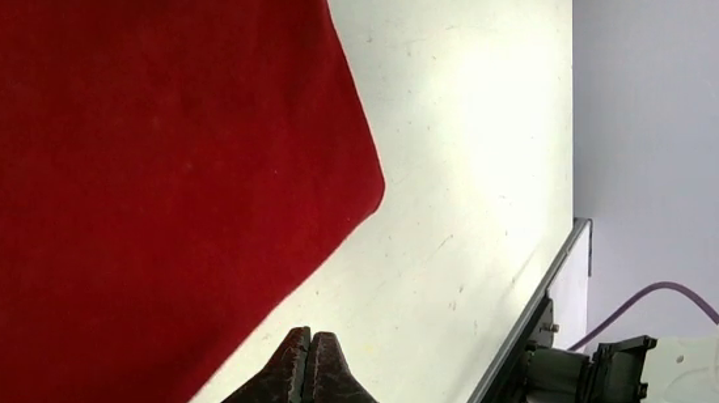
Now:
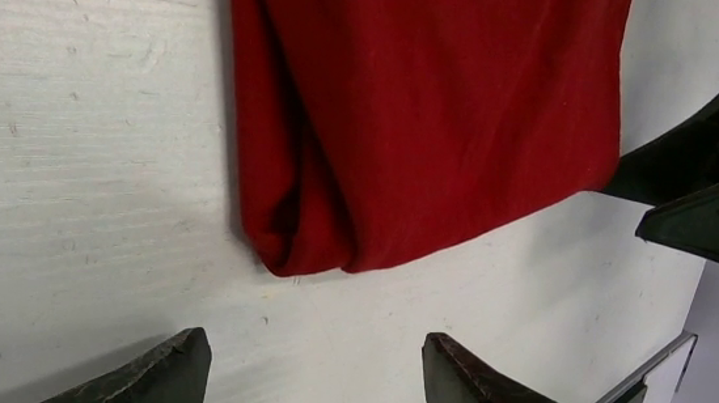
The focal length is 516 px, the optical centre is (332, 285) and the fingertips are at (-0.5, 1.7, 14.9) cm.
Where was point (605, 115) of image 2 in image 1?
[350, 146]
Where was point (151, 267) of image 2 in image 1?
out of view
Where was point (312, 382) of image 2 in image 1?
out of view
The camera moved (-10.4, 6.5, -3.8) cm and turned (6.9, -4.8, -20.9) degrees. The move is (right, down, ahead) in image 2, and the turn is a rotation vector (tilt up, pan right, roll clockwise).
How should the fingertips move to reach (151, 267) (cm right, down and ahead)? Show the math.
Same point in image 1: out of view, so can't triangulate
Depth ≈ 14.5 cm
Right of the camera = (x - centre x) * depth / focal length = (151 - 332) * 14.5 / 516 = -5.1 cm
Down from the camera = (y - centre y) * depth / focal length = (267 - 285) * 14.5 / 516 = -0.5 cm
From the fingertips = (right, down, depth) - fingertips = (-5.1, -0.5, 14.5) - (-0.5, 1.7, 14.9) = (-4.6, -2.2, -0.4) cm
Between the fingers? maybe
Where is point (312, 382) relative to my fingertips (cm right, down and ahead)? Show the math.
Same point in image 1: out of view, so can't triangulate
Depth ≈ 20.8 cm
Right of the camera = (x - centre x) * depth / focal length = (312 - 332) * 20.8 / 516 = -0.8 cm
Down from the camera = (y - centre y) * depth / focal length = (382 - 285) * 20.8 / 516 = 3.9 cm
From the fingertips = (right, down, depth) - fingertips = (-0.8, 3.9, 20.8) - (-0.5, 1.7, 14.9) = (-0.3, 2.2, 5.9) cm
Between the fingers? no
